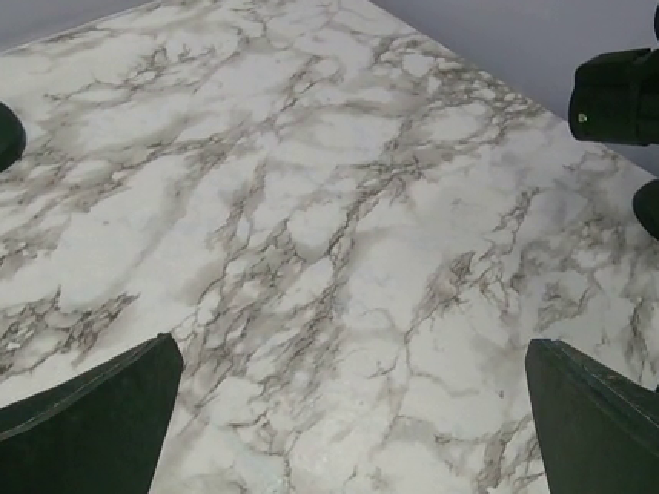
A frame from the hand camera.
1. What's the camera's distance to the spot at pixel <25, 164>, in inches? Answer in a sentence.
The z-distance from the camera to the spot at pixel <25, 164> is 22.0 in.
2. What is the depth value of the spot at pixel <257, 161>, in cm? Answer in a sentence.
The spot at pixel <257, 161> sits 61.2 cm from the camera.
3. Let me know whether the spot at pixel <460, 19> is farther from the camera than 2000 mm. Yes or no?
no
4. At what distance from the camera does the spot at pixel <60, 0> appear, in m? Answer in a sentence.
The spot at pixel <60, 0> lies at roughly 0.688 m from the camera.
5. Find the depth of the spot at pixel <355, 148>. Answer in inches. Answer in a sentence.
The camera is separated from the spot at pixel <355, 148> by 25.7 in.
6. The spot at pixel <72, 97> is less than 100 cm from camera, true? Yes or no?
yes
